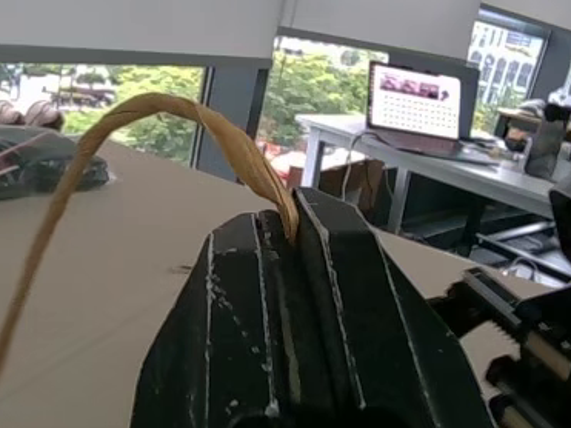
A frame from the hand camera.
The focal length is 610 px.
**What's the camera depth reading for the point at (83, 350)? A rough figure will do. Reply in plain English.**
0.4 meters or so.

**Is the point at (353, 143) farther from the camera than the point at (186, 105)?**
yes

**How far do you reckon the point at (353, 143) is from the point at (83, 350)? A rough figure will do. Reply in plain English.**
That's roughly 1.1 meters.

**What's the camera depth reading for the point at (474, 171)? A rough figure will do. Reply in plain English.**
Looks like 1.3 meters.

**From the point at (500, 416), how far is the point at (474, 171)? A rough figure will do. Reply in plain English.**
It's about 1.2 meters.

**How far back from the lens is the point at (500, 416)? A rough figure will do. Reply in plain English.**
It's about 0.2 meters away.

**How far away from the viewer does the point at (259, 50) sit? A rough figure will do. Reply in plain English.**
Around 1.4 meters.

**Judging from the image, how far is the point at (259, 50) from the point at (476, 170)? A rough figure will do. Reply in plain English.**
Roughly 0.6 meters in a straight line.

